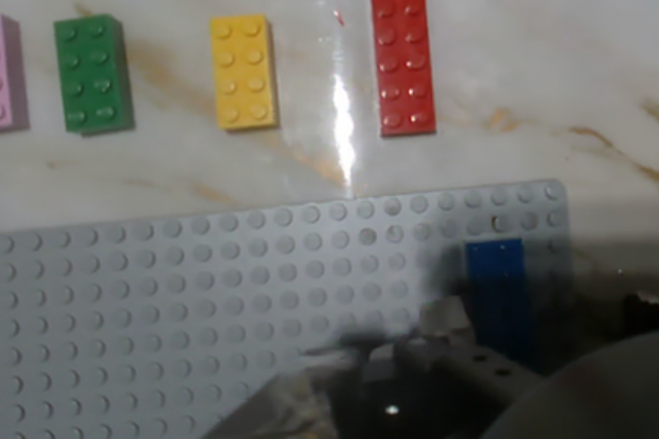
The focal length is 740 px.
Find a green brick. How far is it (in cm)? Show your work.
Position in the image: (88, 38)
Endpoints: (87, 16), (100, 131)
Span in the image = sqrt((100 - 87)**2 + (131 - 16)**2) = 116 px
Physical span ~ 3.3 cm
Distance = focal length * physical span / span in the image = 740 * 3.3 / 116 = 21.1 cm
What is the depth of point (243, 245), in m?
0.216
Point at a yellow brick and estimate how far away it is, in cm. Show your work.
Position in the image: (240, 39)
Endpoints: (239, 17), (248, 128)
Span in the image = sqrt((248 - 239)**2 + (128 - 17)**2) = 111 px
Physical span ~ 3.2 cm
Distance = focal length * physical span / span in the image = 740 * 3.2 / 111 = 21.3 cm
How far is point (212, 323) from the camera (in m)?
0.215
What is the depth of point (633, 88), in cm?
22.5
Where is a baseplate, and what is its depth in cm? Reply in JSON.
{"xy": [88, 332], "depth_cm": 21.4}
